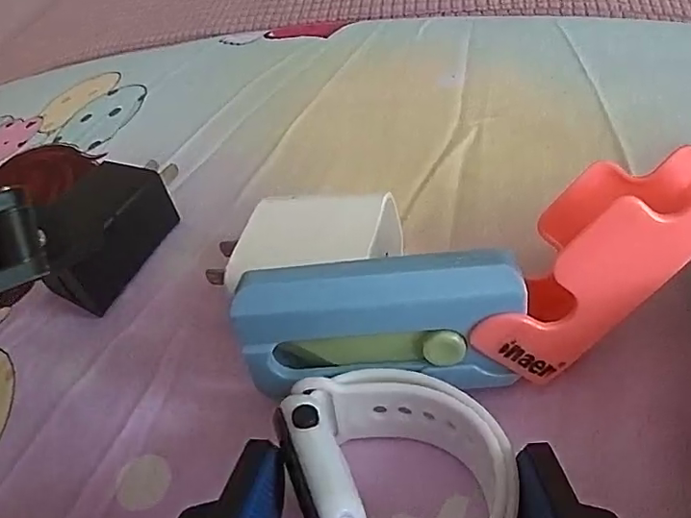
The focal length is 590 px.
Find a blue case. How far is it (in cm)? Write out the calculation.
Position in the image: (447, 291)
Opposite edges: (236, 337), (481, 319)
Apparent size = √((481 − 236)² + (337 − 319)²) = 246 px
Real size ≈ 5.8 cm
Distance = focal length × real size ÷ apparent size = 590 × 5.8 ÷ 246 = 13.9 cm
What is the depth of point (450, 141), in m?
0.210
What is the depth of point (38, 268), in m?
0.099
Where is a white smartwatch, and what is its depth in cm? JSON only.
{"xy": [324, 412], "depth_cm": 11.8}
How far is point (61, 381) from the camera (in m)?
0.178
